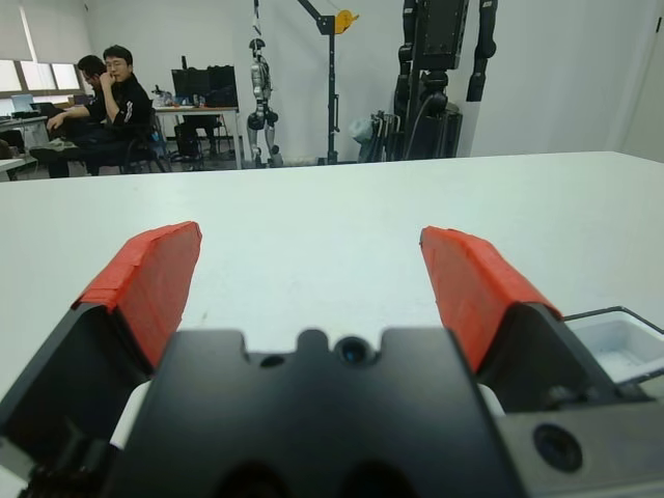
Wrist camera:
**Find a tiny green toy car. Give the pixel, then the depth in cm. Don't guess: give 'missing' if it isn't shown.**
missing

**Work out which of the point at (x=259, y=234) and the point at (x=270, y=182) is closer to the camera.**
The point at (x=259, y=234)

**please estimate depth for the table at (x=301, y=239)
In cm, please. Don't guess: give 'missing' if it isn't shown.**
36.4 cm

